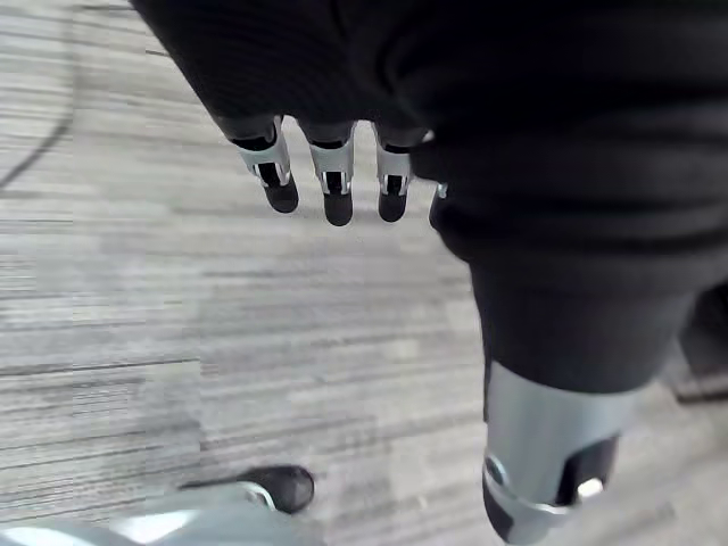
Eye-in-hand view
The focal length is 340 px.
What's the range from the camera to the surface at 302,228? Round it.
=> 0.67 meters
Report the depth value at the surface at 544,339. Round it.
=> 0.06 meters
Would you say the surface at 340,85 or the surface at 265,249 is farther from the camera?
=> The surface at 265,249
If I drew a straight line from the surface at 506,341 to the surface at 302,228, how long would it be? Round it.
=> 0.64 meters
